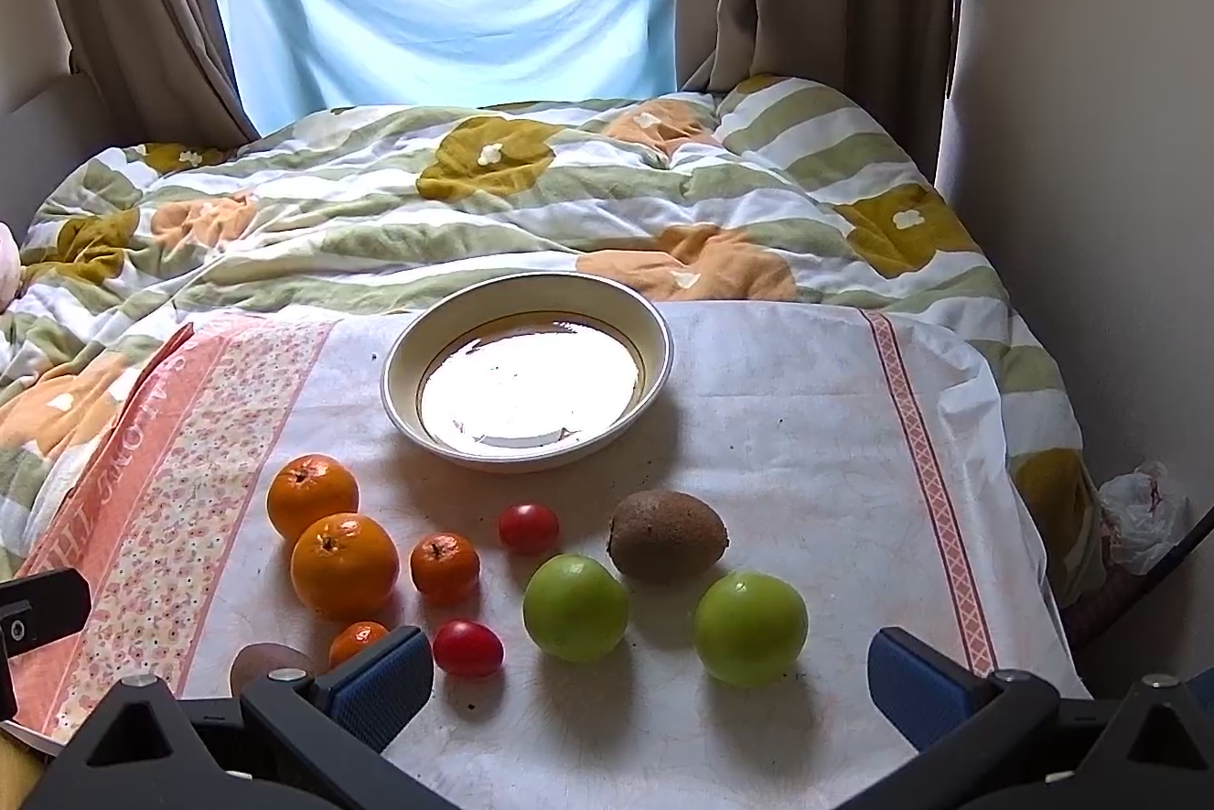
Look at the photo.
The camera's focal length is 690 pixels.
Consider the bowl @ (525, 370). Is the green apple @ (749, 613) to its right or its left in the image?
right

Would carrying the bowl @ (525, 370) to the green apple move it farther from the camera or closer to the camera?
closer

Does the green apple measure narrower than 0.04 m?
no

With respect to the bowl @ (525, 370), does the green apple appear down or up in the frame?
down

